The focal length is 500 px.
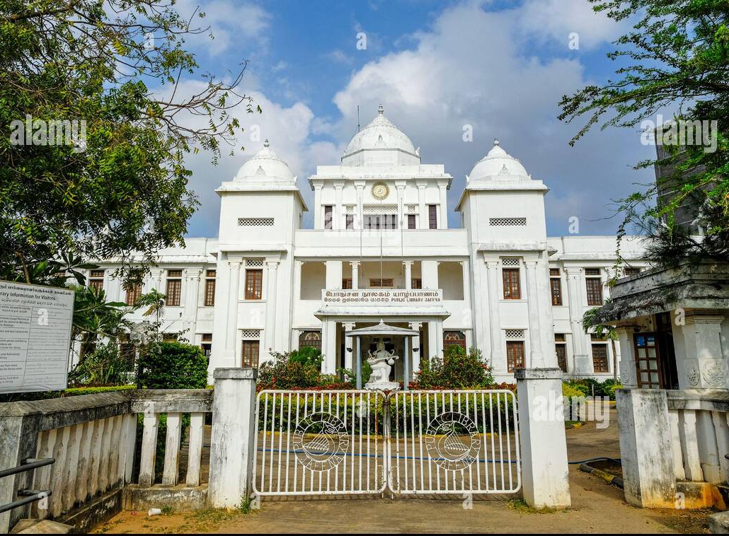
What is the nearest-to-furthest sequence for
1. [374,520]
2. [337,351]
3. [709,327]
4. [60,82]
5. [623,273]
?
[374,520] → [60,82] → [709,327] → [337,351] → [623,273]

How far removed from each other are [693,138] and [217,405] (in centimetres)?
649

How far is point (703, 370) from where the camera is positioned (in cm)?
631

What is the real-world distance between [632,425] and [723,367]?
2.36 metres

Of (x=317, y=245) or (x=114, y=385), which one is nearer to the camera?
(x=114, y=385)

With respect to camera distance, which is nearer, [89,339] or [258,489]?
[258,489]

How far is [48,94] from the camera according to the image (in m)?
5.28

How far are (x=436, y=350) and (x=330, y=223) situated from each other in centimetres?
892

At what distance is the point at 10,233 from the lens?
512 cm

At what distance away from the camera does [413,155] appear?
84.3 feet

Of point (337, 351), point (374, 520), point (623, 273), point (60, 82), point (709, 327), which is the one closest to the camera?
point (374, 520)

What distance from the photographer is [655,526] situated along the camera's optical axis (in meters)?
4.42

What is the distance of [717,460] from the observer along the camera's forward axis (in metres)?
4.82

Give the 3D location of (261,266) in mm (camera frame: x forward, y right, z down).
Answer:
(21156, -4366, -55)

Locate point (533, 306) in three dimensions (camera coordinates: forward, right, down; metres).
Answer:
(20.34, 6.85, 1.56)

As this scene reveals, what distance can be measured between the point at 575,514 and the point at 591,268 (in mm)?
21102

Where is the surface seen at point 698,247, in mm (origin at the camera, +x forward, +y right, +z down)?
(6715, 4474, -283)

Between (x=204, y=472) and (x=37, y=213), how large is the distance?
3.77 metres

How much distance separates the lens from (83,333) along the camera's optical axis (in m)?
7.54

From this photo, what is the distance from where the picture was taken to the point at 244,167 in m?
23.5

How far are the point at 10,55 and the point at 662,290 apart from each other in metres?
8.35

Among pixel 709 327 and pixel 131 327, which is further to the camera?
pixel 131 327

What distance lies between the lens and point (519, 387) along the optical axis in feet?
17.3
